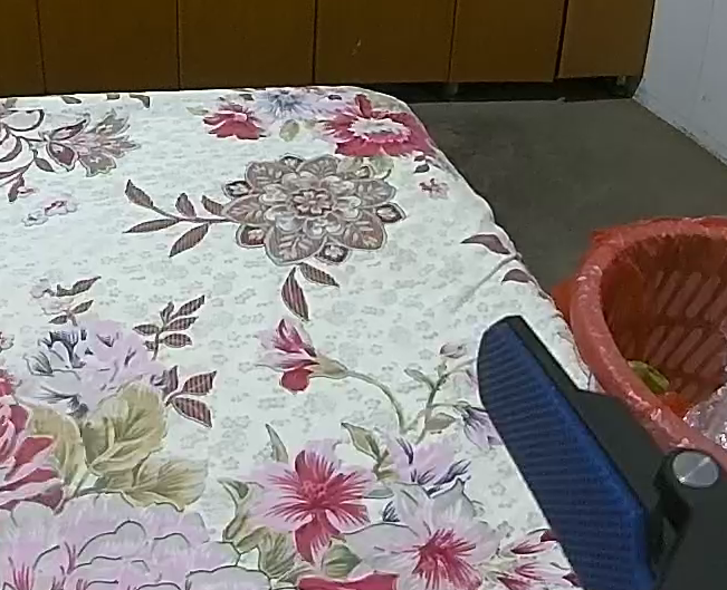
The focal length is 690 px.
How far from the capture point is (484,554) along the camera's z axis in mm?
271

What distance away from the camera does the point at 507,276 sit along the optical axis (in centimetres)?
43.0

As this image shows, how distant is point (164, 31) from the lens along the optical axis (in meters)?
1.67

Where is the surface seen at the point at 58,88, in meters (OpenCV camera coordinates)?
(-0.831, -0.555, 1.684)

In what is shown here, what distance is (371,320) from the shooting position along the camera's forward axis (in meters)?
0.39

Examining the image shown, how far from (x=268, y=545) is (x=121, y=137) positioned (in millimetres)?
407

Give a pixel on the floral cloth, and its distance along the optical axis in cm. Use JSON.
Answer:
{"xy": [158, 260], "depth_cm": 41.3}

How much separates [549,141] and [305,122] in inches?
56.56

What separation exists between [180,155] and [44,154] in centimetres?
11.6

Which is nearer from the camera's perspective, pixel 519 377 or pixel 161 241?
pixel 519 377

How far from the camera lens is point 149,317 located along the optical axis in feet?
1.21

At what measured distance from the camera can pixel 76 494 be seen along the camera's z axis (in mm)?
267

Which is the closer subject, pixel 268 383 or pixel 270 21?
pixel 268 383

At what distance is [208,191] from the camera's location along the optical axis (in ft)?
1.61

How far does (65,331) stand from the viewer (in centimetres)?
34.6

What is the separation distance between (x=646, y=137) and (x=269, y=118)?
5.564 ft

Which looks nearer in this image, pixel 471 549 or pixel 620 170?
pixel 471 549

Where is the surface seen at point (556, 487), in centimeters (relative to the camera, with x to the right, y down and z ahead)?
(2.9, 2.9, 9.6)
